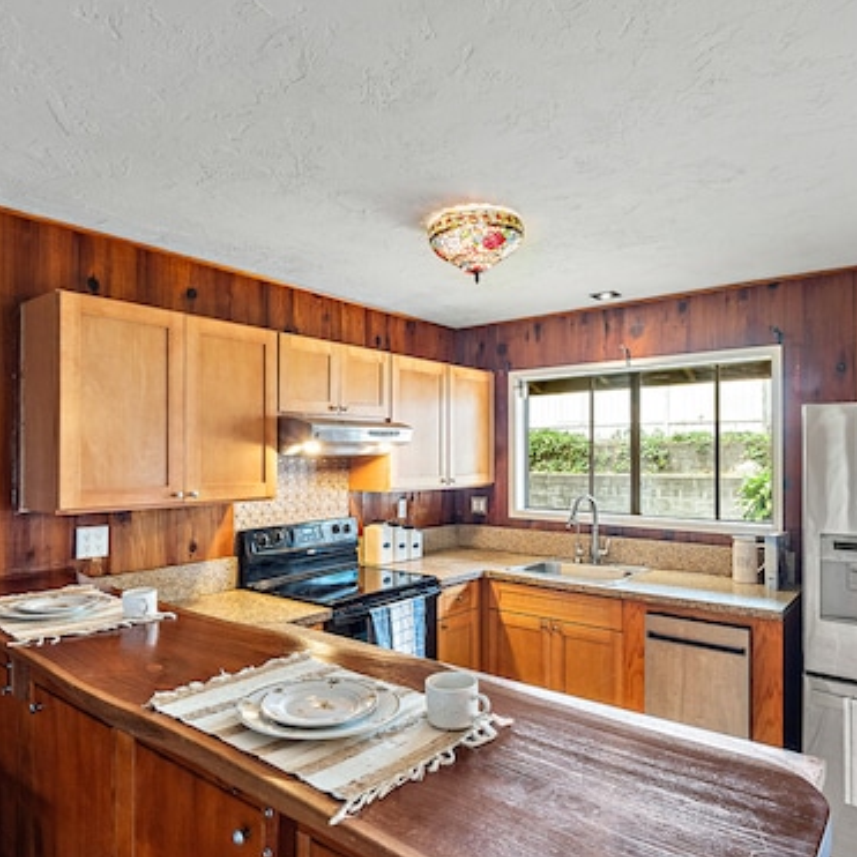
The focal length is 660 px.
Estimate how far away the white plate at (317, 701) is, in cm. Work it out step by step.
Edge pixels: (259, 704), (377, 704)
True size ≈ 22.2 cm
Apparent size = 377 - 259 = 118 px
Depth = focal length · true size / apparent size = 660 · 22.2 / 118 = 124.2 cm
